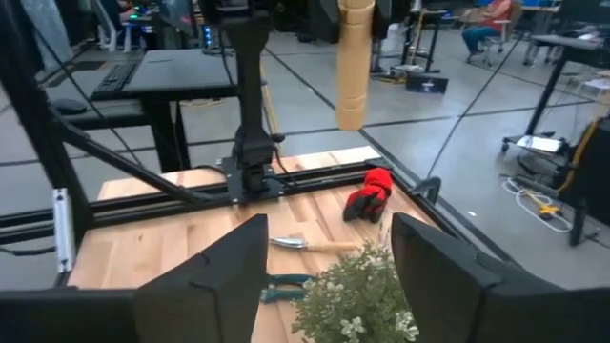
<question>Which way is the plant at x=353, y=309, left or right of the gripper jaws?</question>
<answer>right</answer>
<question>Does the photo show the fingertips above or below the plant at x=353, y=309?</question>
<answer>above</answer>
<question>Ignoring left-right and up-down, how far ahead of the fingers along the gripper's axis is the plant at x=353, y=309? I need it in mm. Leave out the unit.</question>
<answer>127</answer>
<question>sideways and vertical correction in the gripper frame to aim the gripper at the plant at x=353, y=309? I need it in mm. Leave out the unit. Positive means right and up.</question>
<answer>36, -162</answer>
